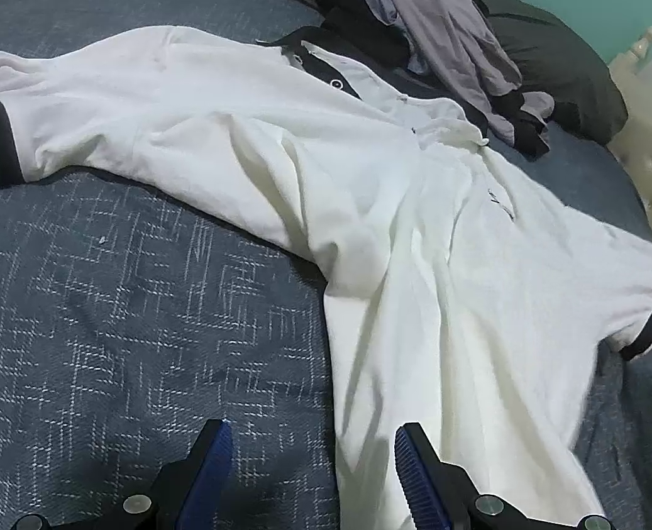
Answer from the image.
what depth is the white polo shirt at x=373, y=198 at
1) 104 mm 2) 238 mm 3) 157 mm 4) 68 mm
2
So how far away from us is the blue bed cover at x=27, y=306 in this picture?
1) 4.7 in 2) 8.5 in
1
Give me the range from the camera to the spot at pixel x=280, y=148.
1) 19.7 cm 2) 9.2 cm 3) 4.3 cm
1
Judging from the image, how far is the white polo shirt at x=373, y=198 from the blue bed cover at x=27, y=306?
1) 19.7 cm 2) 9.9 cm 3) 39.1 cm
1
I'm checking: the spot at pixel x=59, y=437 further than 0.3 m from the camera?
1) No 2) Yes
1
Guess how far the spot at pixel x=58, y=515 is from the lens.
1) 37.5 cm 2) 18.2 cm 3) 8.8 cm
3
